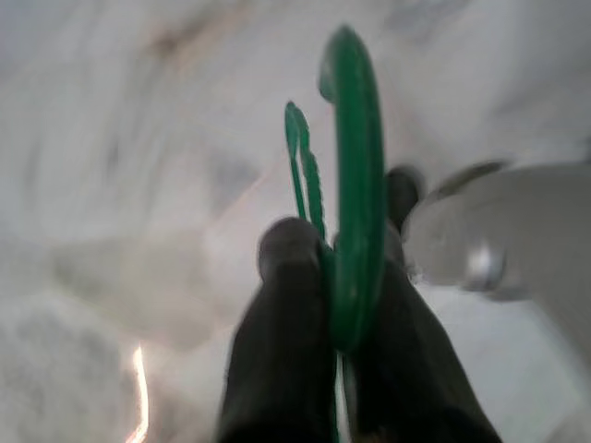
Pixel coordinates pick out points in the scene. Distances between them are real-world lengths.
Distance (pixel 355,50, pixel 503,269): 20.9 centimetres
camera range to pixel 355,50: 6.4 centimetres
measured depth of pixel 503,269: 22.7 centimetres
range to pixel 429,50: 54.1 centimetres
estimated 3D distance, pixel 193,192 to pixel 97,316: 34.3 centimetres
